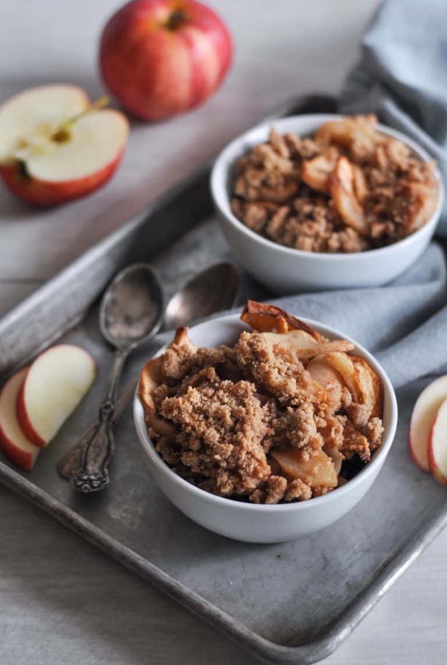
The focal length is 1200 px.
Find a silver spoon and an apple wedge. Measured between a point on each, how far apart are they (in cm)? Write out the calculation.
Silver spoon: at (177, 312), depth ≈ 61.5 cm
Apple wedge: at (54, 390), depth ≈ 56.9 cm
Offset across the image ≈ 6.8 cm
Depth offset = 61.5 − 56.9 = 4.6 cm
Distance = √(offset across the image² + depth offset²) = √(6.8² + 4.6²) = 8.2 cm
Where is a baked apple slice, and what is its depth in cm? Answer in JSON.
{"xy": [156, 380], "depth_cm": 51.9}
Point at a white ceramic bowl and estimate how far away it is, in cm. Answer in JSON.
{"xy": [257, 514], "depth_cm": 48.0}
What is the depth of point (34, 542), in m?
0.523
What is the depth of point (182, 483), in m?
0.485
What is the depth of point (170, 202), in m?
0.661
